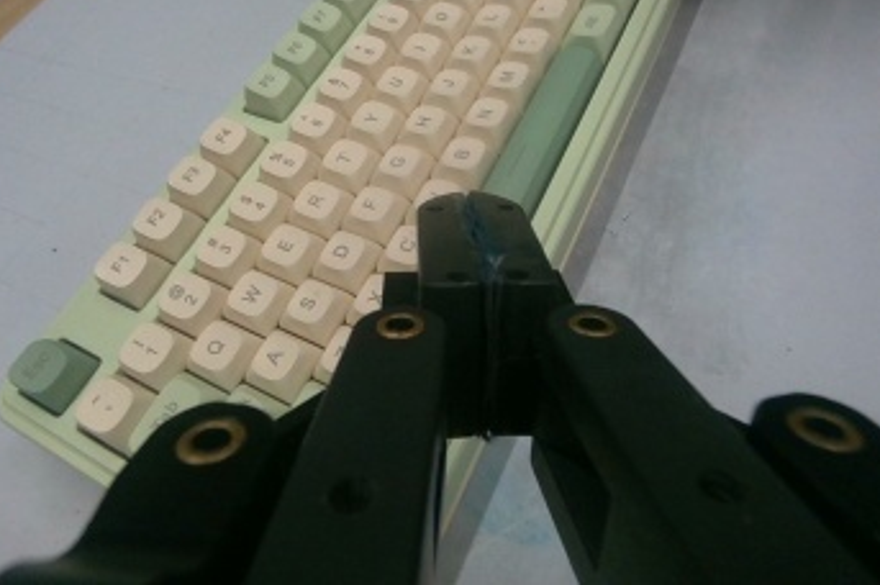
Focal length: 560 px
Suppose the picture is shown in a mirror. Does the Ctrl key at (52, 370) then appear on the right?
Answer: Yes.
Suppose the picture is shown in a mirror. Does the Ctrl key at (52, 370) then appear on the left?
Answer: No.
